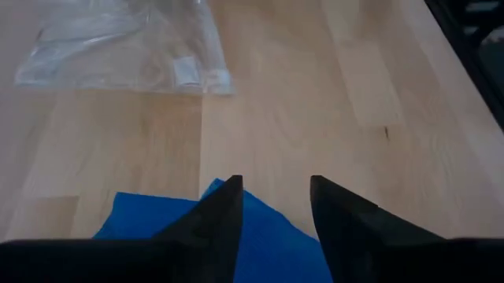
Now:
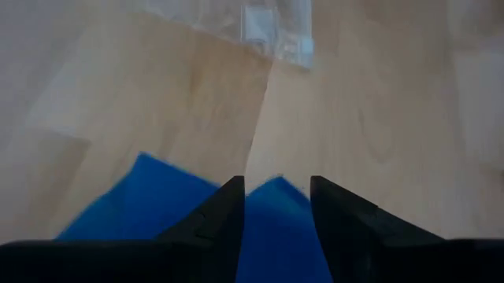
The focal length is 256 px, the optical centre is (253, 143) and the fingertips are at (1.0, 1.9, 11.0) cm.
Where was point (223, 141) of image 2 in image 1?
[178, 167]
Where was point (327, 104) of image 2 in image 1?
[250, 115]
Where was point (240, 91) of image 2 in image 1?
[182, 126]
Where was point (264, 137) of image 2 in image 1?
[208, 155]
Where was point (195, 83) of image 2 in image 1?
[147, 130]
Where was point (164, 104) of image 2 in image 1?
[126, 152]
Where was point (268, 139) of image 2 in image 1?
[211, 155]
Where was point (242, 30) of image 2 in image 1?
[173, 79]
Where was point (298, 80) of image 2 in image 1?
[224, 104]
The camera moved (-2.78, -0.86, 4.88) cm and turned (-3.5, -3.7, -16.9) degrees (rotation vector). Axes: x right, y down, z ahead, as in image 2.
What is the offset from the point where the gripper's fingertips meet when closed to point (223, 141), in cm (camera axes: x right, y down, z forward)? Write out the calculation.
Same point in image 1: (178, 167)
Lens distortion: small
With the camera's turn undone = (178, 167) rotated by (3.5, 3.7, 16.9) degrees = (194, 131)
Disparity in x = 194 - 223 = -29 px
Pixels from centre = 194 - 253 = -59 px
Depth = (focal length * move right - pixels from centre * move ahead) / disparity = (256 * (-2.78) - (-59) * 4.88) / (-29) = (-711.68 - (-287.92)) / (-29) = -423.76 / (-29) = 14.6 cm
Right of the camera = (x - centre x) * depth / focal length = (223 - 253) * 14.6 / 256 = -1.7 cm
Down from the camera = (y - centre y) * depth / focal length = (141 - 143) * 14.6 / 256 = -0.1 cm
Offset = (right, down, depth) - fingertips = (-1.7, -0.1, 14.6) - (1.0, 1.9, 11.0) = (-2.7, -2.0, 3.6) cm
Between the fingers? no
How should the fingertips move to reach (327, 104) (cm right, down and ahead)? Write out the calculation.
Same point in image 1: (250, 115)
Lens distortion: small
With the camera's turn undone = (250, 115) rotated by (3.5, 3.7, 16.9) degrees = (277, 102)
Disparity in x = 277 - 327 = -50 px
Pixels from centre = 277 - 253 = 24 px
Depth = (focal length * move right - pixels from centre * move ahead) / disparity = (256 * (-2.78) - 24 * 4.88) / (-50) = (-711.68 - 117.12) / (-50) = -828.8 / (-50) = 16.6 cm
Right of the camera = (x - centre x) * depth / focal length = (327 - 253) * 16.6 / 256 = 4.8 cm
Down from the camera = (y - centre y) * depth / focal length = (104 - 143) * 16.6 / 256 = -2.5 cm
Offset = (right, down, depth) - fingertips = (4.8, -2.5, 16.6) - (1.0, 1.9, 11.0) = (3.8, -4.4, 5.6) cm
Between the fingers? no
